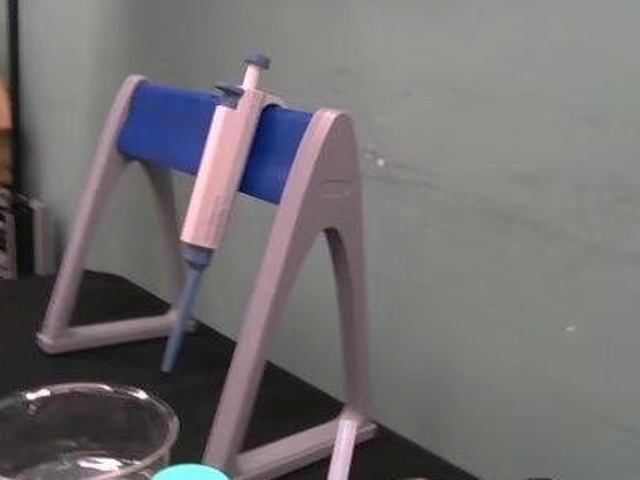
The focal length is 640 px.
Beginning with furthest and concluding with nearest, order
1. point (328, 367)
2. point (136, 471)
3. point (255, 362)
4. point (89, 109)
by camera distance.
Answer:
1. point (89, 109)
2. point (328, 367)
3. point (255, 362)
4. point (136, 471)

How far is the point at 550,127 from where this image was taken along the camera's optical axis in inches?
27.61

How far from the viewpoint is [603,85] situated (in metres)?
0.65

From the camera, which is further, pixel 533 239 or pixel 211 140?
pixel 533 239

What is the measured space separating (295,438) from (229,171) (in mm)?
217

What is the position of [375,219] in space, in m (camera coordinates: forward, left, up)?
(0.908, -0.079, 0.028)

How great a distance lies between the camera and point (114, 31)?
4.687ft

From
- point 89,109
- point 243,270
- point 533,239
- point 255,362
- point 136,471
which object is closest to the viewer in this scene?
point 136,471

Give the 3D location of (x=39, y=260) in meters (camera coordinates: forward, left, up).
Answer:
(1.742, 0.743, -0.056)

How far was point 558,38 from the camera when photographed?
2.255 ft

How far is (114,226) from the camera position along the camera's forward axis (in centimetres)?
152.8

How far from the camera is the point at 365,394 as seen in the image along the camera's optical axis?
532 mm

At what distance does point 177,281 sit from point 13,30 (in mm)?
648

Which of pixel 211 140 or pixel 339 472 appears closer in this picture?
pixel 339 472

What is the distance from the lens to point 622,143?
642 mm

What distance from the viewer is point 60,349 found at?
0.64 metres

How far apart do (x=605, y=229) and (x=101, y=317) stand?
57.2cm

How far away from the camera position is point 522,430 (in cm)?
75.3

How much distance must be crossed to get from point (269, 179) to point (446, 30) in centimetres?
43.4

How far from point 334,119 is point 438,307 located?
1.524ft

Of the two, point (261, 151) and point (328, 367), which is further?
point (328, 367)

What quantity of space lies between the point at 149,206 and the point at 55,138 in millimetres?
508

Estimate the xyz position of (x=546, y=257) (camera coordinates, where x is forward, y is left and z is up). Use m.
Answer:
(0.715, -0.259, -0.020)
